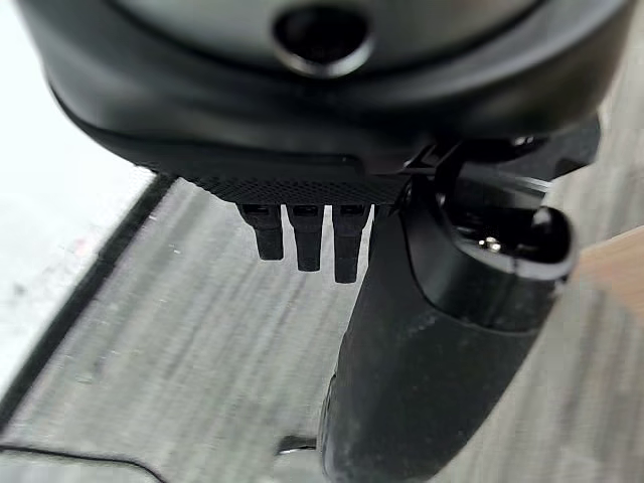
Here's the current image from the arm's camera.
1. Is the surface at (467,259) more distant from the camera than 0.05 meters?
Yes.
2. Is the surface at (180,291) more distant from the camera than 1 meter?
No.
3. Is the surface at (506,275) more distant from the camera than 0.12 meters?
No.
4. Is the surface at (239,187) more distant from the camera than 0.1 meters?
No.
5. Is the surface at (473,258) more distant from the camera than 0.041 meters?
Yes.
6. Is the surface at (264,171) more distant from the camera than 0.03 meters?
Yes.
